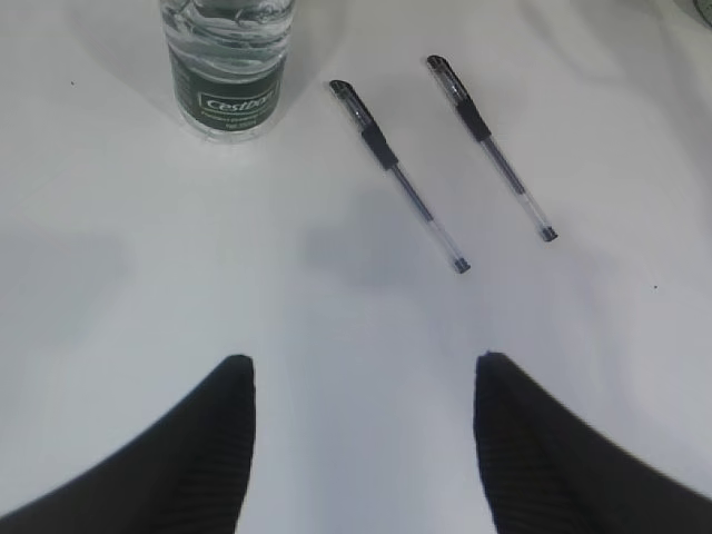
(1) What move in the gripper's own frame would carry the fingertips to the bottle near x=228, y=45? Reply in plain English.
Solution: Measured from the fingertips in the tool frame, the bottle near x=228, y=45 lies 6.0 centimetres left, 7.0 centimetres up and 15.7 centimetres forward.
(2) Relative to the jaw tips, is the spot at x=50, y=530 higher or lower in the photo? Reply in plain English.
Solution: In the photo, the spot at x=50, y=530 appears lower than the jaw tips.
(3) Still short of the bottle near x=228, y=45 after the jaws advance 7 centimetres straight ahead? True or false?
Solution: True
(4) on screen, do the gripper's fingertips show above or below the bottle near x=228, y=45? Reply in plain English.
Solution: In the frame, the gripper's fingertips are below the bottle near x=228, y=45.
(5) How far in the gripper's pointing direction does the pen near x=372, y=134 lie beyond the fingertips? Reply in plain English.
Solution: Along the tool axis, the pen near x=372, y=134 sits beyond the tool tip by 25.7 centimetres.
